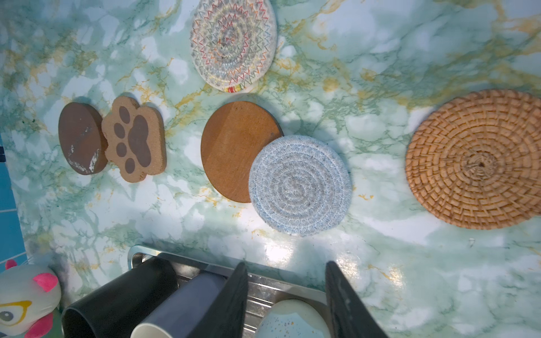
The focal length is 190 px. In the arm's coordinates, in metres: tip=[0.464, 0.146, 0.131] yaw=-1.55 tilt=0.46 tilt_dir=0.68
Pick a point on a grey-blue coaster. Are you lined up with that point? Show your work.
Grey-blue coaster: at (299, 183)
Where the gripper would land: (311, 206)
Error right in the picture ≈ -0.013 m
Error up in the picture ≈ 0.022 m
Picture right, in the arm's axes = (cos(yaw), sin(yaw)) = (cos(-1.55), sin(-1.55)) = (0.021, -1.000)
Picture up, in the arm's axes = (-sin(yaw), cos(yaw)) = (1.000, 0.021)
Move = error right * picture right + error up * picture up = -0.013 * (0.021, -1.000) + 0.022 * (1.000, 0.021) = (0.022, 0.013) m
New position = tip + move = (0.464, 0.146) + (0.022, 0.013) = (0.486, 0.159) m
Distance to move = sqrt(0.022^2 + 0.013^2) = 0.026 m
Lined up (within 0.02 m)? 0.026 >= 0.02, so no
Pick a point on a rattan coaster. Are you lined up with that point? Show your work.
Rattan coaster: at (474, 174)
Where the gripper would land: (311, 206)
Error right in the picture ≈ 0.134 m
Error up in the picture ≈ 0.038 m
Picture right, in the arm's axes = (cos(yaw), sin(yaw)) = (cos(-1.55), sin(-1.55)) = (0.021, -1.000)
Picture up, in the arm's axes = (-sin(yaw), cos(yaw)) = (1.000, 0.021)
Move = error right * picture right + error up * picture up = 0.134 * (0.021, -1.000) + 0.038 * (1.000, 0.021) = (0.041, -0.133) m
New position = tip + move = (0.464, 0.146) + (0.041, -0.133) = (0.505, 0.013) m
Distance to move = sqrt(0.041^2 + (-0.133)^2) = 0.139 m
Lined up (within 0.02 m)? 0.139 >= 0.02, so no
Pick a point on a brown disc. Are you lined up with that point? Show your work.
Brown disc: at (241, 128)
Where the gripper would land: (311, 206)
Error right in the picture ≈ -0.079 m
Error up in the picture ≈ 0.077 m
Picture right, in the arm's axes = (cos(yaw), sin(yaw)) = (cos(-1.55), sin(-1.55)) = (0.021, -1.000)
Picture up, in the arm's axes = (-sin(yaw), cos(yaw)) = (1.000, 0.021)
Move = error right * picture right + error up * picture up = -0.079 * (0.021, -1.000) + 0.077 * (1.000, 0.021) = (0.075, 0.081) m
New position = tip + move = (0.464, 0.146) + (0.075, 0.081) = (0.539, 0.227) m
Distance to move = sqrt(0.075^2 + 0.081^2) = 0.110 m
Lined up (within 0.02 m)? 0.110 >= 0.02, so no
